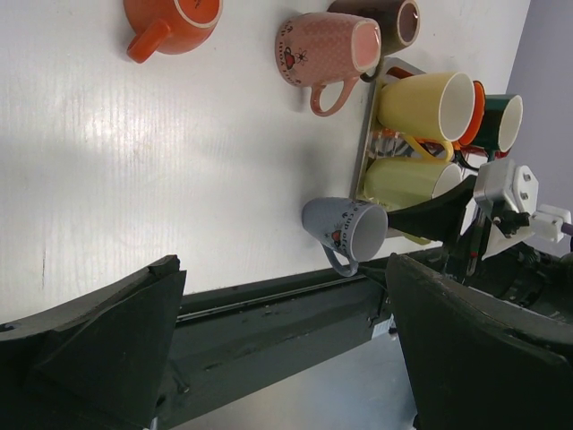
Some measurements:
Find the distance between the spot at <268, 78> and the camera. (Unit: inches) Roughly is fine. Roughly 14 inches from the viewpoint.
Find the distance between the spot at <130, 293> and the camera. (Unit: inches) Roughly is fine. Roughly 4 inches from the viewpoint.
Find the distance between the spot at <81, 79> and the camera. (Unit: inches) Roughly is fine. Roughly 10 inches from the viewpoint.
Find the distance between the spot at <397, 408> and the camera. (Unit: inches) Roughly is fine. Roughly 33 inches from the viewpoint.
